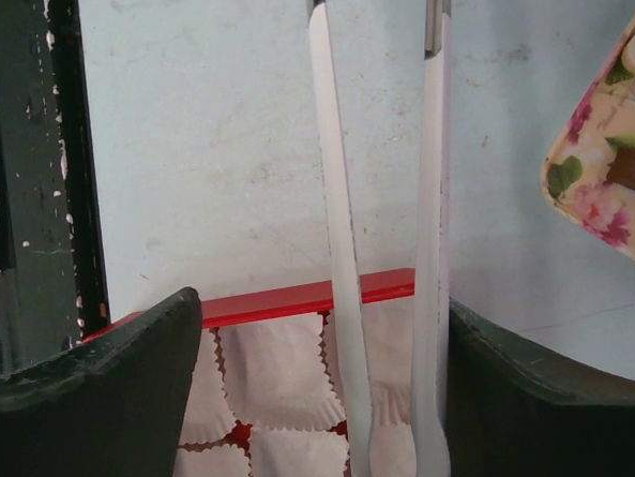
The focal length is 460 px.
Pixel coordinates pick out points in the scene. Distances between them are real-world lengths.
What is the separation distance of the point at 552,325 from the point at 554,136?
116mm

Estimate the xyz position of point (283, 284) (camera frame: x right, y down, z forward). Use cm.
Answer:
(-2.2, 2.9, 29.1)

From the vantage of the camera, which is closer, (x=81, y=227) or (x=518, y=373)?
(x=518, y=373)

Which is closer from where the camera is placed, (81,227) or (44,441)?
(44,441)

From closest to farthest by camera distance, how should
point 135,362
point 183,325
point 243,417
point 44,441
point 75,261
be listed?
point 44,441 < point 135,362 < point 183,325 < point 243,417 < point 75,261

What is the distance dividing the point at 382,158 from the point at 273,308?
116 mm

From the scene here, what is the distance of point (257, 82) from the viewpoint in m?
0.283

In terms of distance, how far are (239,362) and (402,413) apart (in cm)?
10.1

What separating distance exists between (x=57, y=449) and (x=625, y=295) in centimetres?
31.9

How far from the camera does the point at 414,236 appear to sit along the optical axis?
0.288 metres

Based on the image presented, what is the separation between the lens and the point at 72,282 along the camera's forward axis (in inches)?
11.49

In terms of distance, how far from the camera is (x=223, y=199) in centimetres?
28.8

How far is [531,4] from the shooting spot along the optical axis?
277mm

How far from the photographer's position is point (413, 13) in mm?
278

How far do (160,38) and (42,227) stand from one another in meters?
0.141

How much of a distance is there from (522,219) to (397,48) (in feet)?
0.423

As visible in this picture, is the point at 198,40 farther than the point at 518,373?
Yes

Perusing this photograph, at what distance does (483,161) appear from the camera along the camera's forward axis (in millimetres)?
284

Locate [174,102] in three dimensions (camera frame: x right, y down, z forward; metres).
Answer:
(-0.089, -0.085, 0.285)

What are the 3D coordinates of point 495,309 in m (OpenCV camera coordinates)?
(0.111, 0.044, 0.290)

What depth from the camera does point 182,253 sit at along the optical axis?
0.956 ft

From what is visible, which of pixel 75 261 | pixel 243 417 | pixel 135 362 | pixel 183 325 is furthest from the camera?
pixel 75 261

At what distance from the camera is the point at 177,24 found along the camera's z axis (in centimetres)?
28.1
